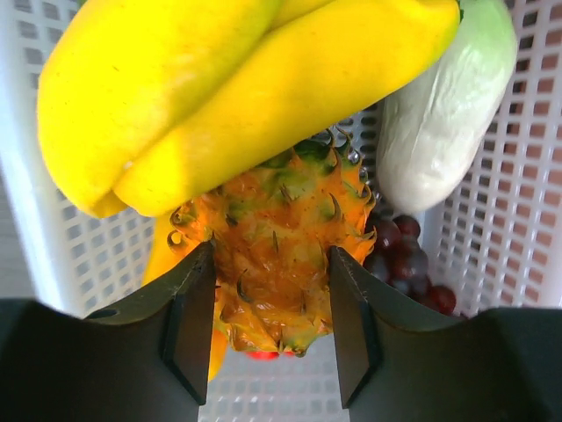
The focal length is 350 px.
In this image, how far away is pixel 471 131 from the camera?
0.168m

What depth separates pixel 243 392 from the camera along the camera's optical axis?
233 mm

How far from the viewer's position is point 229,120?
0.350ft

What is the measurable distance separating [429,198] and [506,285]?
67 millimetres

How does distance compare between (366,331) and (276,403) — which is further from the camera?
(276,403)

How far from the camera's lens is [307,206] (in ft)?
0.433

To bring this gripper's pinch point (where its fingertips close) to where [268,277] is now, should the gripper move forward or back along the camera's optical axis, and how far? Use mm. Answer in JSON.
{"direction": "back", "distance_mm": 19}

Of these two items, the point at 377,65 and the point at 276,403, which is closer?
the point at 377,65

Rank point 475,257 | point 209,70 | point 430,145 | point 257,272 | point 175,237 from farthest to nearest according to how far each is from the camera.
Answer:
1. point 475,257
2. point 430,145
3. point 175,237
4. point 257,272
5. point 209,70

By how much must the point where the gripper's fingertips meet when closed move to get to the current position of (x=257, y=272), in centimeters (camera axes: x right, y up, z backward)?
(-0.6, -0.5, 1.9)

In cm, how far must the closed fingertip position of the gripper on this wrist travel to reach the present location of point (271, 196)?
3.0

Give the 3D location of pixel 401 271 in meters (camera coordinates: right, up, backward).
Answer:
(0.071, -0.036, -0.204)

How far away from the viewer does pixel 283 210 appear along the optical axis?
0.428 feet

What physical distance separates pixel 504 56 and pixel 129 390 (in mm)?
181

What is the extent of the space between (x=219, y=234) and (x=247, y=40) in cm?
6.8

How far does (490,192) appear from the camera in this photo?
0.654 ft

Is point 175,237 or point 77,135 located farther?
point 175,237

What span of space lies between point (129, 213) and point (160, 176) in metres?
0.117

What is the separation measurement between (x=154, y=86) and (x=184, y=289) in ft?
0.197

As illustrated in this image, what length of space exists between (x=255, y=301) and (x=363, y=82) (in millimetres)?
86

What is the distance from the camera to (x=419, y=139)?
177mm

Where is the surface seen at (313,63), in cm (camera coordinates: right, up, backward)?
(1.0, 4.6, -10.7)

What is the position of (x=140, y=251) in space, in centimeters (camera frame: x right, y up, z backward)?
(-9.3, -2.7, -22.5)

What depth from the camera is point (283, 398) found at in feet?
0.746

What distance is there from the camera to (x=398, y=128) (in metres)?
0.182

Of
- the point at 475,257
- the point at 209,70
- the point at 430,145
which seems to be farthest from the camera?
the point at 475,257

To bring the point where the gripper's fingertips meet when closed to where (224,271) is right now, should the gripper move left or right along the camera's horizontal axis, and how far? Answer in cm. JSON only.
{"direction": "left", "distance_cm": 2.0}
